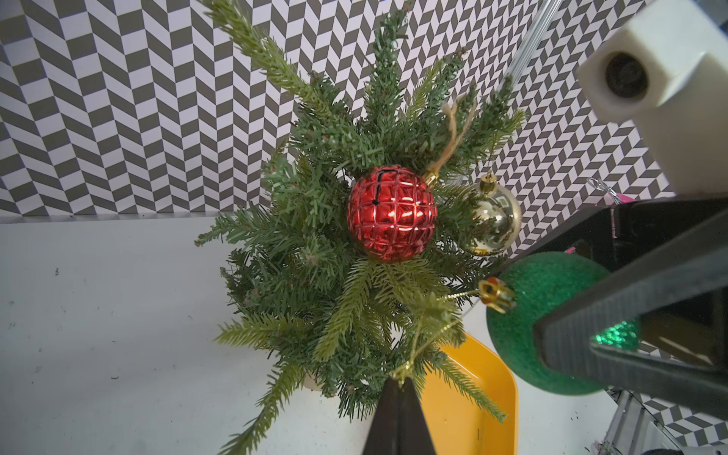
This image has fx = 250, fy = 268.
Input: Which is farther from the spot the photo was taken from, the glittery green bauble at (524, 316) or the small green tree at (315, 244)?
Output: I think the small green tree.
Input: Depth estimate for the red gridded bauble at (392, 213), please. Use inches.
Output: The camera is 5.7 inches from the red gridded bauble at (392, 213).
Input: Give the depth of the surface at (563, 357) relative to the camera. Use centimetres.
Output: Approximately 8.9 centimetres.
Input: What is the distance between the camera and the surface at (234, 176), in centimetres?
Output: Maybe 51.5 centimetres.
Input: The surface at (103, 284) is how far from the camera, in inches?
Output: Depth: 14.0 inches.
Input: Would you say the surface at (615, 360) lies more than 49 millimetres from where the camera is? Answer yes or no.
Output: yes
